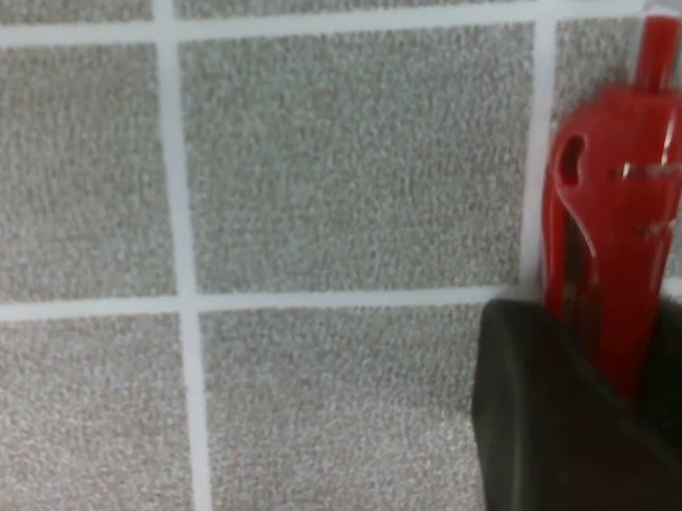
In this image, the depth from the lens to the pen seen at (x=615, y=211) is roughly 102 mm.
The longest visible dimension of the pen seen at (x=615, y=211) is 42 mm.
